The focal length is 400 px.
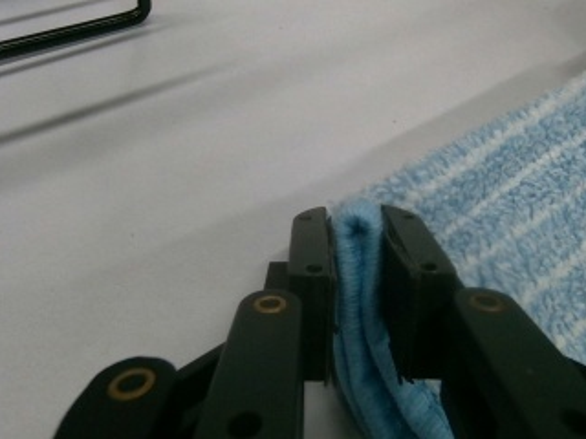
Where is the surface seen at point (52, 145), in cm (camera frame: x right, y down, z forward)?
(-6.6, -2.0, 11.1)

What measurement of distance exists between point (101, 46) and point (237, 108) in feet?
0.15

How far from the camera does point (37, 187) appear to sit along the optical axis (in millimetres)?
106

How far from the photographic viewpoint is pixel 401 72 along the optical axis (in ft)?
0.48

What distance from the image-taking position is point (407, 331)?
0.236 feet

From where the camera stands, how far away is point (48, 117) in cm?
11.4

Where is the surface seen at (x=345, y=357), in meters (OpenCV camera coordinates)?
(0.011, 0.030, 0.084)

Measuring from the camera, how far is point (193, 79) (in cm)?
12.7

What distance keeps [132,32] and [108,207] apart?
0.203ft

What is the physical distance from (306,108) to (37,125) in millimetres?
79

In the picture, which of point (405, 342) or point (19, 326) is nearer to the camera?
point (405, 342)

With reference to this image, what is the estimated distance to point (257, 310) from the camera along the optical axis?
0.215ft

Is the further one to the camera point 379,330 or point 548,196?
point 548,196

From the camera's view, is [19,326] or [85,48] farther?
[85,48]

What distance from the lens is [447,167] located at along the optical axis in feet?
0.34

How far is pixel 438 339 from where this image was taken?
0.230ft

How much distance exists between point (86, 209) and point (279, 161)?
0.06 meters

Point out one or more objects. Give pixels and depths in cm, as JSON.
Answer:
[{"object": "towel", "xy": [564, 227], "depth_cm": 10.3}]
